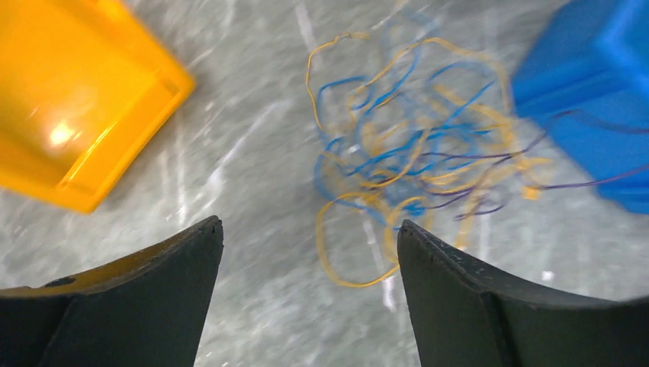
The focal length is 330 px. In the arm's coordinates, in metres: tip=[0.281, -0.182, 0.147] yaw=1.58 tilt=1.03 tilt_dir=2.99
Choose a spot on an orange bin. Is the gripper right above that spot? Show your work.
Orange bin: at (96, 86)
Going straight down, the gripper lands at: (276, 224)
Offset right in the picture ≈ -0.142 m
Offset up in the picture ≈ 0.104 m
Picture right, in the arm's axes = (cos(yaw), sin(yaw)) = (cos(1.58), sin(1.58)) = (-0.009, 1.000)
Picture up, in the arm's axes = (-sin(yaw), cos(yaw)) = (-1.000, -0.009)
Move = offset right × picture right + offset up × picture up = -0.142 × (-0.009, 1.000) + 0.104 × (-1.000, -0.009) = (-0.103, -0.143) m
Target = tip + move = (0.281, -0.182) + (-0.103, -0.143) = (0.178, -0.325) m
Length of the move = √((-0.103)² + (-0.143)²) = 0.176 m
Lined up (within 0.02 m)? 0.176 ≥ 0.02, so no
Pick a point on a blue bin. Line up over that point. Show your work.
Blue bin: at (582, 73)
Going straight down, the gripper lands at: (276, 224)
Offset right in the picture ≈ 0.224 m
Offset up in the picture ≈ 0.119 m
Picture right, in the arm's axes = (cos(yaw), sin(yaw)) = (cos(1.58), sin(1.58)) = (-0.009, 1.000)
Picture up, in the arm's axes = (-sin(yaw), cos(yaw)) = (-1.000, -0.009)
Move = offset right × picture right + offset up × picture up = 0.224 × (-0.009, 1.000) + 0.119 × (-1.000, -0.009) = (-0.121, 0.223) m
Target = tip + move = (0.281, -0.182) + (-0.121, 0.223) = (0.160, 0.041) m
Length of the move = √((-0.121)² + 0.223²) = 0.254 m
Lined up to begin with (within 0.02 m)? 0.254 ≥ 0.02, so no
